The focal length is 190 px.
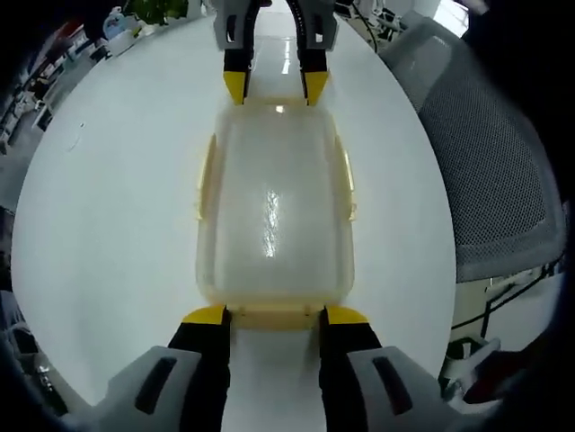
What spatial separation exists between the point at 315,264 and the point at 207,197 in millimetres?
98

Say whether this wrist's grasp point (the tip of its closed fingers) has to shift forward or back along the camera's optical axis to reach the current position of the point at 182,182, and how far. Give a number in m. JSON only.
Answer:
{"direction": "forward", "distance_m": 0.022}

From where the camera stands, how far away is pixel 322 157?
0.513 ft

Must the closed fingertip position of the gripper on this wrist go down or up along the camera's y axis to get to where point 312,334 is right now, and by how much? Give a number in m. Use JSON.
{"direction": "down", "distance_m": 0.032}

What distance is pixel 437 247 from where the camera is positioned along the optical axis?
13.8cm

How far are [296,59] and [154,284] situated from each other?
1.059 feet

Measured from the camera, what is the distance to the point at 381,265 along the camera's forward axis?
133 mm

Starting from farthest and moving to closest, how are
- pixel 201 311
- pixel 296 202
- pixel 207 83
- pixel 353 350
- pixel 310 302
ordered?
pixel 207 83, pixel 296 202, pixel 310 302, pixel 201 311, pixel 353 350

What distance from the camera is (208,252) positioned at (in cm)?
13.1

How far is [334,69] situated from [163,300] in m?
0.34

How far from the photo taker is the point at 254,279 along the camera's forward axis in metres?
0.13

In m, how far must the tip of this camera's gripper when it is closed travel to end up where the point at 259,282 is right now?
0.01

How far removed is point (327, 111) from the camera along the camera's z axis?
174 mm

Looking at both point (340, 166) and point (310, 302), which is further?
point (340, 166)

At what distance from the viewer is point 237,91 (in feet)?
0.48

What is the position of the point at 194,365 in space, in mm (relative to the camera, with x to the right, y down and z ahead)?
(-31, 53, 47)

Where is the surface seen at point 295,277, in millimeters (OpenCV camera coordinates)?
(9, 42, 129)

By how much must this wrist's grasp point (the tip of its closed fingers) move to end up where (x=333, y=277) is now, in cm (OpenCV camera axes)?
(3.9, -0.7, 0.5)

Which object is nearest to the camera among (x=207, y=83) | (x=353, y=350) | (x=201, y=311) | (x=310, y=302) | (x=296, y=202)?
(x=353, y=350)

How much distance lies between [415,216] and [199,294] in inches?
7.67

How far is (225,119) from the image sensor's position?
0.17 m

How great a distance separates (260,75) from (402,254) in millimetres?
254

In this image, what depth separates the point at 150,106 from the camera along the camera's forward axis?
17.7cm

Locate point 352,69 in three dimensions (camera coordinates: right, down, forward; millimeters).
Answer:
(106, -223, 209)

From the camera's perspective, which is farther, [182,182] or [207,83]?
[207,83]

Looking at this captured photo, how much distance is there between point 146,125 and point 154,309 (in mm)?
201
